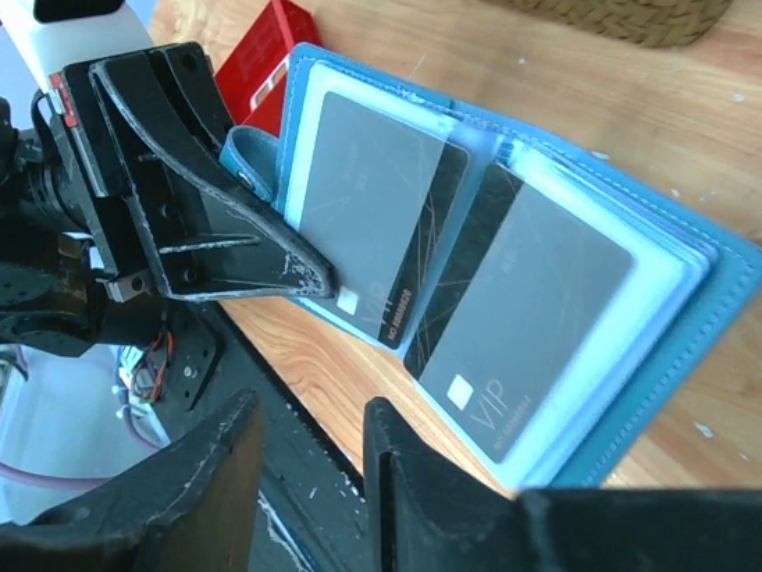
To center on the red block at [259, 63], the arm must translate left.
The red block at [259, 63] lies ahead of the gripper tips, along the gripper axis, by 0.343 metres.
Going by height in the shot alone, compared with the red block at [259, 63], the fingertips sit lower.
